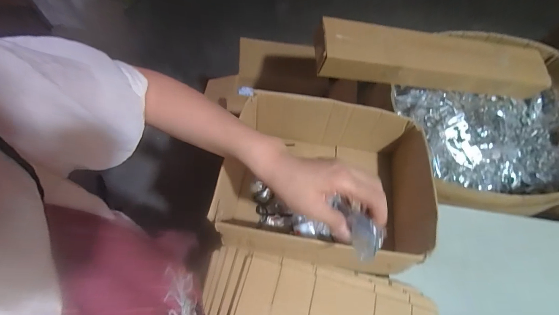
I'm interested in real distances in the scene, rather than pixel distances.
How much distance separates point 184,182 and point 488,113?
1.280m

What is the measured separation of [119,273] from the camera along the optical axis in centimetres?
23.7

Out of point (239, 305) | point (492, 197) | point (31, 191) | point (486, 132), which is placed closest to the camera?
point (31, 191)

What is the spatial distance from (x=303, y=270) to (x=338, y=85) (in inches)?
25.58

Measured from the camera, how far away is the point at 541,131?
2.275 feet

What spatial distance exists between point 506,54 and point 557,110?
0.209m

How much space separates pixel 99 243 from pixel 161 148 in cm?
130.4

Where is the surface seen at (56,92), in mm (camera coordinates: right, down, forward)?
(-192, -56, 242)

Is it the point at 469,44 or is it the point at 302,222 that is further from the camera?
the point at 469,44

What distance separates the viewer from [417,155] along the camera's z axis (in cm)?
50.5

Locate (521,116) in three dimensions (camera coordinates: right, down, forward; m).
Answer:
(0.601, -0.103, 0.697)

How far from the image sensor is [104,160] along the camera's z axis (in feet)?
1.025

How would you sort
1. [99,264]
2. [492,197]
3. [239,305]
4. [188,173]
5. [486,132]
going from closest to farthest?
[99,264] < [239,305] < [492,197] < [486,132] < [188,173]

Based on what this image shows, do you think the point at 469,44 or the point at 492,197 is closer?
the point at 492,197

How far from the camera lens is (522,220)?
0.557 m

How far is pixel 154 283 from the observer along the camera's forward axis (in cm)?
26.5

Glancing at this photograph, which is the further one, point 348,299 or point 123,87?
point 348,299

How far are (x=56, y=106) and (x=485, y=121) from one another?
0.746 metres

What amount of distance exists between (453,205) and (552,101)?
42.6 centimetres

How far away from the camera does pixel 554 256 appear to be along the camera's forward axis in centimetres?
53.4

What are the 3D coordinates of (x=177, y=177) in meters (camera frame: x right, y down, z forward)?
(-0.527, 0.104, 1.448)

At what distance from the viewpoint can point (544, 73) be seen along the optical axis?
2.152ft

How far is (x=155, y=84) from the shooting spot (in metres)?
0.371
